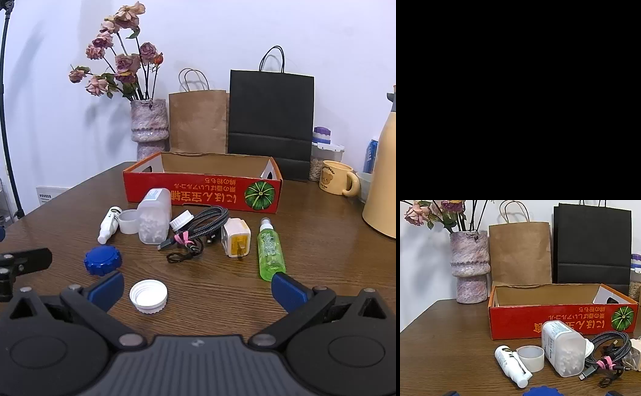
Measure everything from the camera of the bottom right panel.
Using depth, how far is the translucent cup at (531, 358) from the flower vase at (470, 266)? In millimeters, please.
Best guess: 451 mm.
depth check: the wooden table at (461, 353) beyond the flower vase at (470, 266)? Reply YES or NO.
NO
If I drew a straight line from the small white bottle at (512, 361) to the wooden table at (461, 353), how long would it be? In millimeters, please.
Looks like 131 mm.
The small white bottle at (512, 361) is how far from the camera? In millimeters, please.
Maybe 321 mm.
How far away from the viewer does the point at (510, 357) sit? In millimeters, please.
About 330 mm from the camera.
